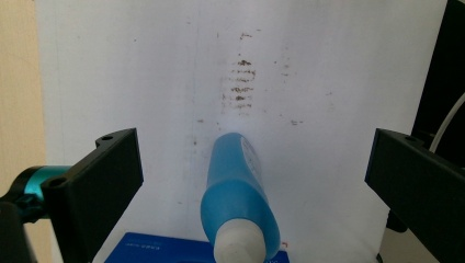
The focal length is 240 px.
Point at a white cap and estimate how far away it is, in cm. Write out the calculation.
Location: (239, 241)
Edges: (215, 241), (263, 241)
Size in pixels = 263 - 215 = 48 px
Physical size ≈ 3.0 cm
Distance = focal length · physical size / size in pixels = 240 · 3.0 / 48 = 15.0 cm
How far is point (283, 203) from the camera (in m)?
0.35
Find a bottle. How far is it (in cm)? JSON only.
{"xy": [239, 225], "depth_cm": 15.2}
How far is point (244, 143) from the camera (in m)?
0.30
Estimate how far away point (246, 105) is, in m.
0.32
